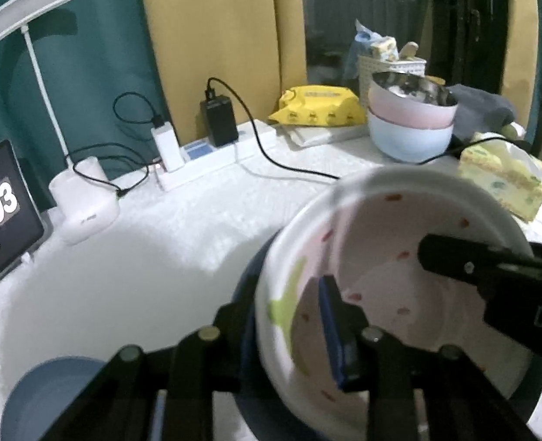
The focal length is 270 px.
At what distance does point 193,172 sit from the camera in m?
0.35

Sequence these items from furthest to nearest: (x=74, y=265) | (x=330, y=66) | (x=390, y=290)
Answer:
(x=330, y=66), (x=74, y=265), (x=390, y=290)

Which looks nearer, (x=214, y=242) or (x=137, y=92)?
(x=214, y=242)

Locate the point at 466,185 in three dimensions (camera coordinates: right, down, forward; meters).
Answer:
(0.089, -0.016, 0.097)

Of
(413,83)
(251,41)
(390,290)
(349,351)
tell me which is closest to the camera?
(349,351)

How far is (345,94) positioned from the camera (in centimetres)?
36.3

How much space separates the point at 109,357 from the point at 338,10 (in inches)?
36.19

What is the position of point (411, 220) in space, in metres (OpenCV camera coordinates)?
(0.071, 0.000, 0.121)

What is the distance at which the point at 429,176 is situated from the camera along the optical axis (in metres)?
0.11

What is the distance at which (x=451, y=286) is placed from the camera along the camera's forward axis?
0.370 ft

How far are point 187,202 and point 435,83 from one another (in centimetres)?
36.0

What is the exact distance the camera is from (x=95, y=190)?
1.026 feet

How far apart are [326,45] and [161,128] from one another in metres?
0.57

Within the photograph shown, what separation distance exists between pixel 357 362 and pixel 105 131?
0.41 metres

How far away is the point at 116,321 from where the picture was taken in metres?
0.20

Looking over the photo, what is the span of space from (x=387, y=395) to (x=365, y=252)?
0.09m

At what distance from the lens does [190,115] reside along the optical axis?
36.9 cm

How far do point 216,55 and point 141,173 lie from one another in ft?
0.69

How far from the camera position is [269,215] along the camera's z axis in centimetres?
28.1

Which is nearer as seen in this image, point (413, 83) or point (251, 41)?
point (413, 83)

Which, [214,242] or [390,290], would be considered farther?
[214,242]

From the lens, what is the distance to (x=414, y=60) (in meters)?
0.34

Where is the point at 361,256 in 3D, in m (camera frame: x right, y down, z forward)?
(0.048, 0.019, 0.135)
